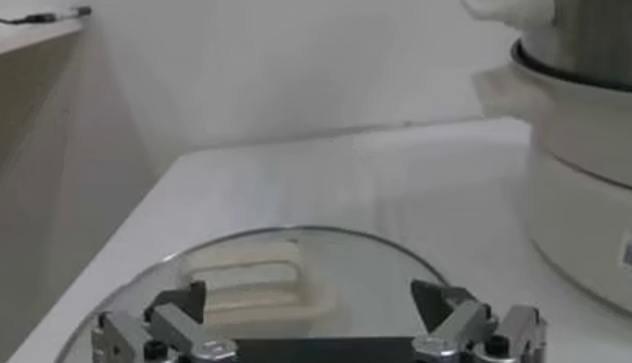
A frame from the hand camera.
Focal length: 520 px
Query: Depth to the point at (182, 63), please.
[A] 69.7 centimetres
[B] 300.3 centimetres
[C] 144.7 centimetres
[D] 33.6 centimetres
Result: [A] 69.7 centimetres
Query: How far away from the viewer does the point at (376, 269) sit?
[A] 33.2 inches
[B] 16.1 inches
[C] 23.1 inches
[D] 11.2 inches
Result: [B] 16.1 inches
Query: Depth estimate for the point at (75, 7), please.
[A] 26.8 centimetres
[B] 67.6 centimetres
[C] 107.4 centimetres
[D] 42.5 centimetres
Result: [B] 67.6 centimetres
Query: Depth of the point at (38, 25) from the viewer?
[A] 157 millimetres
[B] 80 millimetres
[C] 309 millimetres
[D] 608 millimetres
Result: [D] 608 millimetres
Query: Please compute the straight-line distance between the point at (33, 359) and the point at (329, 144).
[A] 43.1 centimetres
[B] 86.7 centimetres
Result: [A] 43.1 centimetres
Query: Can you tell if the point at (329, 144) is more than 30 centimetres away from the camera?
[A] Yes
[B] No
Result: [A] Yes
